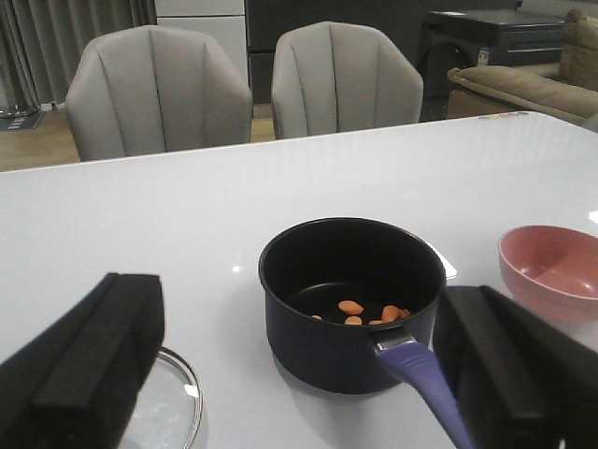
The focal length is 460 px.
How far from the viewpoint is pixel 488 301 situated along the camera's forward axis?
0.318 feet

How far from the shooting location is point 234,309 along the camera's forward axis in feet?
1.58

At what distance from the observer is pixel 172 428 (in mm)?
366

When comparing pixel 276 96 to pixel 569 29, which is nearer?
pixel 276 96

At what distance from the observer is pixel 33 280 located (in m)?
0.53

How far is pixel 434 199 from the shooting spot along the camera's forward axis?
0.70m

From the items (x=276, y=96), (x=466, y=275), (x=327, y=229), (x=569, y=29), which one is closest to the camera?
(x=327, y=229)

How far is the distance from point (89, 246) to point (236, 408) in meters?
0.32

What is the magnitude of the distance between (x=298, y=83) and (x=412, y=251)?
918 mm

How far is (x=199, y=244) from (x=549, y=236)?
1.371 ft

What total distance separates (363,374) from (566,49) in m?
1.74

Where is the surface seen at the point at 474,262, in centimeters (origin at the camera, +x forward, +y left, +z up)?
(55.8, -21.1, -7.1)

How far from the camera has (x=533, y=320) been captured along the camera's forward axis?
86mm

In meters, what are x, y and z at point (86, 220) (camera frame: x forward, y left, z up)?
(0.649, 0.300, -0.023)

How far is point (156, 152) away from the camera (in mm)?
1255

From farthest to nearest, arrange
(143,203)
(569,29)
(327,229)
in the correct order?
1. (569,29)
2. (143,203)
3. (327,229)

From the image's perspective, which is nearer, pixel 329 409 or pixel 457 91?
pixel 329 409

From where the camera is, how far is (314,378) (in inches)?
15.30

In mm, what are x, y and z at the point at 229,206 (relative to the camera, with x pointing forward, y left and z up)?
(686, 106, -4)

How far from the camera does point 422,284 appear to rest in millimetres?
430

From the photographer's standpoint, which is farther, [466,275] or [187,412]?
[466,275]

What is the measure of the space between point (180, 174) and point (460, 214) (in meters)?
0.46

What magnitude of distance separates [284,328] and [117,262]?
27.8 centimetres
